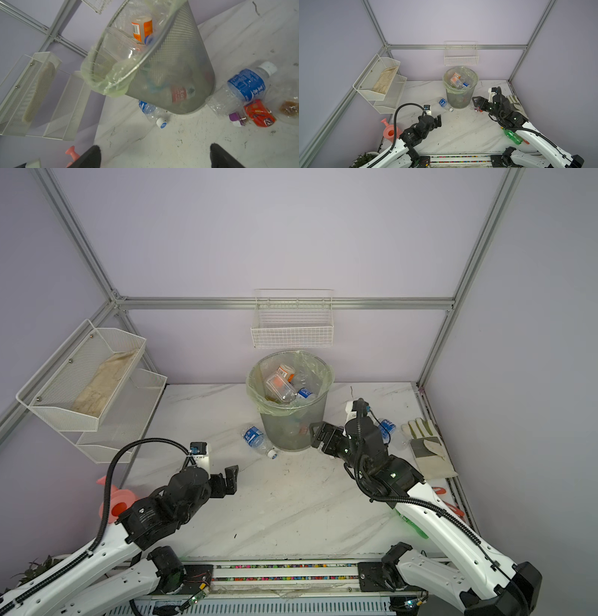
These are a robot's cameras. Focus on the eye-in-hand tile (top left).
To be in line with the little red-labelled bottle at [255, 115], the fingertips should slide 213 millimeters to the right.
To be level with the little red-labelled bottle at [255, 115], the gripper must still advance 121 millimeters.
